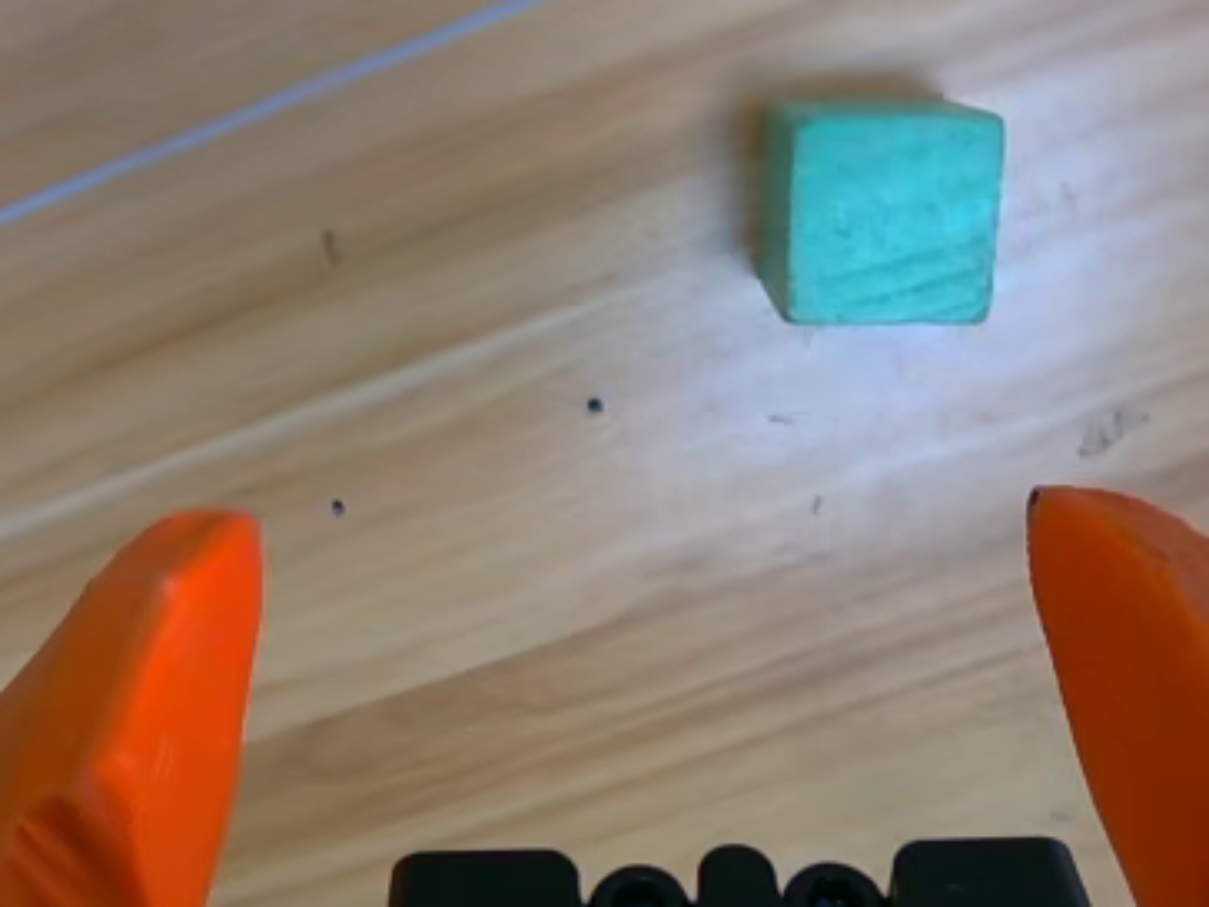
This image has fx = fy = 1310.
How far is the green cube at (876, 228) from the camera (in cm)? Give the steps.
True size ≈ 4.2 cm
Opposite edges: (876, 101), (876, 323)
Size in pixels = 323 − 101 = 222 px
Distance = focal length × true size / size in pixels = 1310 × 4.2 / 222 = 24.8 cm
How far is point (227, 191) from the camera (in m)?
0.291
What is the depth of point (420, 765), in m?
0.341
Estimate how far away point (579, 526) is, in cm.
31.8
